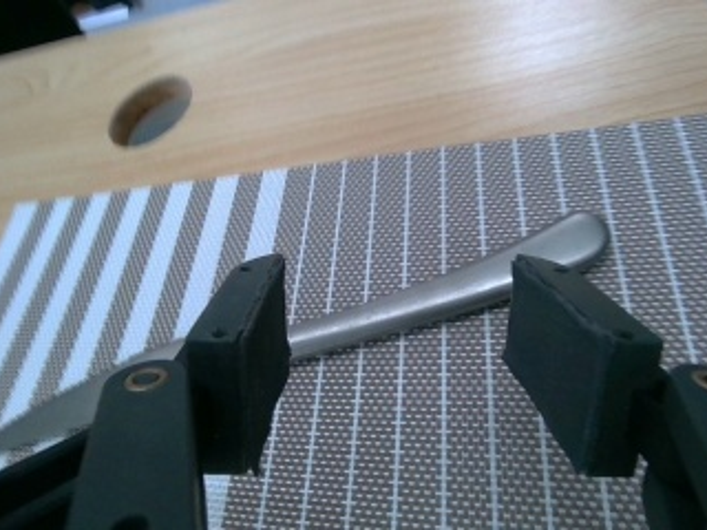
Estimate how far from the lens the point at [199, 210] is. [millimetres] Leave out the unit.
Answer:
203
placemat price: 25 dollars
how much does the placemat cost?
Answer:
25 dollars
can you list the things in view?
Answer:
metal utensil, striped placemat, wooden table, black gripper fingers
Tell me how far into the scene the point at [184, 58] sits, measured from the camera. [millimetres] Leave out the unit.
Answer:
264
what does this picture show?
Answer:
a silver metal utensil that looks like a table knife lies on a striped woven placemat on a wooden table, with two black gripper fingers in front of it.
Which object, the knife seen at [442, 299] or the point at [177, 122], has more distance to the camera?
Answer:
point at [177, 122]
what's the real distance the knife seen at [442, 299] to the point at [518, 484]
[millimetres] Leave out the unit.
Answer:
53
